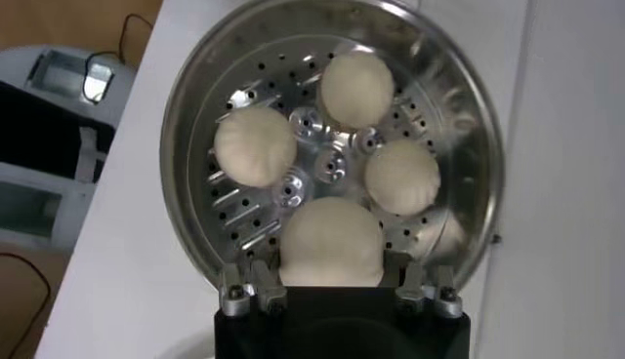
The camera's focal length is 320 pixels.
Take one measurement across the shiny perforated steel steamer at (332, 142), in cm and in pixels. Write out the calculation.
Real span ≈ 28.6 cm
Endpoints: (161, 141), (500, 144)
Span in the image = √((500 − 161)² + (144 − 141)²) = 339 px
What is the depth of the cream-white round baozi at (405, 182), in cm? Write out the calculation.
Real span ≈ 7.2 cm
Endpoints: (382, 148), (424, 208)
Span in the image = √((424 − 382)² + (208 − 148)²) = 73 px
Distance = focal length × real span / span in the image = 320 × 7.2 / 73 = 31.6 cm
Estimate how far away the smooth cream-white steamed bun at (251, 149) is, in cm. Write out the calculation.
Real span ≈ 7.2 cm
Endpoints: (227, 174), (283, 117)
Span in the image = √((283 − 227)² + (174 − 117)²) = 80 px
Distance = focal length × real span / span in the image = 320 × 7.2 / 80 = 28.8 cm
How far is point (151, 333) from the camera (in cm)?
41.5
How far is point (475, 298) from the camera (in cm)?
50.1
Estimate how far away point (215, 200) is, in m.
0.30
